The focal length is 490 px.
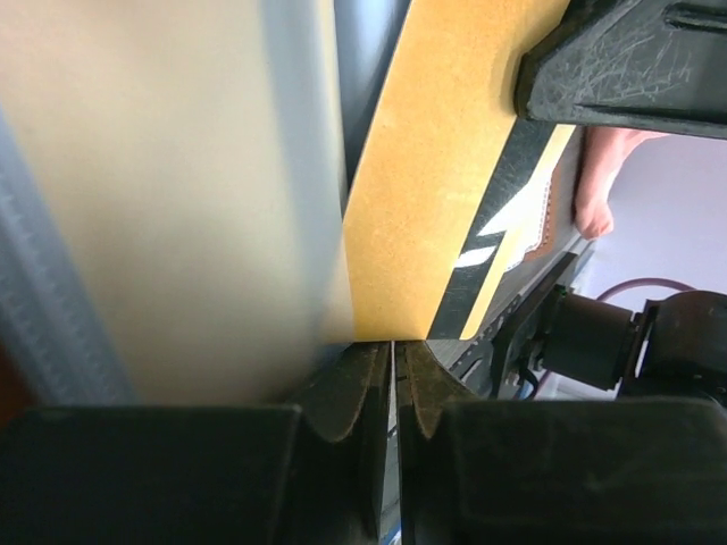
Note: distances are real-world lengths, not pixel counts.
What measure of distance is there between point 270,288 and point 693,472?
0.076m

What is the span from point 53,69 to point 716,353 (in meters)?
0.334

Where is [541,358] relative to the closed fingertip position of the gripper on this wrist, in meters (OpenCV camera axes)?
(0.121, 0.044, 0.199)

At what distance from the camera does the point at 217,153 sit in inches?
3.04

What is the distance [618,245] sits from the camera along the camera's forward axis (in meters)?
0.618

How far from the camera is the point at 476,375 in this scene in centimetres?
27.3

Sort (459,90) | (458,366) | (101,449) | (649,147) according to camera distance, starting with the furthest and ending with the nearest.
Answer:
(649,147), (458,366), (459,90), (101,449)

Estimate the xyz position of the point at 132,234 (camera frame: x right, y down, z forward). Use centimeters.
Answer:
(-3.2, -0.5, 7.1)

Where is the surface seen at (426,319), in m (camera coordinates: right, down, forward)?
(0.016, 0.012, 0.125)

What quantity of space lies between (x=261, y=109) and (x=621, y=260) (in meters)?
0.648

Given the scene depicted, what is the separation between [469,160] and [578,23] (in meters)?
0.035

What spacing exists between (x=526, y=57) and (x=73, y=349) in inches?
3.91

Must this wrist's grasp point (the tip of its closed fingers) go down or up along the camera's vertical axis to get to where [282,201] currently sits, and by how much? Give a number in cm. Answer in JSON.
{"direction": "up", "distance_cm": 3.2}

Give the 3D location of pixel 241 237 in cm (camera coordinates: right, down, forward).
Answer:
(-2.1, -0.6, 8.6)

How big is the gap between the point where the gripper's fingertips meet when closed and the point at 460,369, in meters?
0.110

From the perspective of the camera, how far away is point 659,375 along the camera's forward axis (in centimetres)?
29.3

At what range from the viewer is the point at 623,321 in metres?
0.329

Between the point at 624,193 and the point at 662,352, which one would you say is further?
the point at 624,193

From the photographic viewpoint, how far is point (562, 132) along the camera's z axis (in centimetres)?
11.6

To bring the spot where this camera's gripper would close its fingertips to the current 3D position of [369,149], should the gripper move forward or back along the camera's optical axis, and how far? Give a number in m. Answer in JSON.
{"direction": "back", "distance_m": 0.049}

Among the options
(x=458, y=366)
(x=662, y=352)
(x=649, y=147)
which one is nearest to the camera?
(x=458, y=366)

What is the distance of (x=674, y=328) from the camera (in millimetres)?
300

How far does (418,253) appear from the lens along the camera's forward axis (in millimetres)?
114

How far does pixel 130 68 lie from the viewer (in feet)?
0.208

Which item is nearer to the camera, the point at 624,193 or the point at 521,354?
the point at 521,354

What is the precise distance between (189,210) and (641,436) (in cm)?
6.7

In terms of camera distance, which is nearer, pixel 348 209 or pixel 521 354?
pixel 348 209
